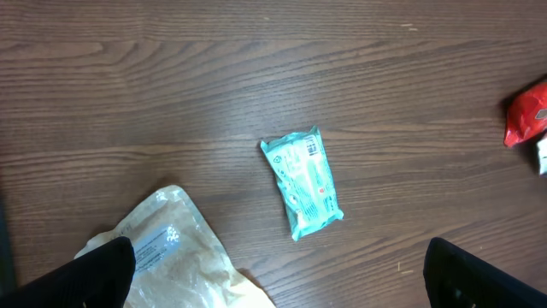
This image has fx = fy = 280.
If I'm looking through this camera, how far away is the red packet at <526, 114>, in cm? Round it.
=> 40
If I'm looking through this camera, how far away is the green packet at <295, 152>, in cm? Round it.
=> 35
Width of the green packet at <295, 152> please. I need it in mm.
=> 70
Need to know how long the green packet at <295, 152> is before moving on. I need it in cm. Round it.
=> 13
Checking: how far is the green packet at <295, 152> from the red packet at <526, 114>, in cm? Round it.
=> 36
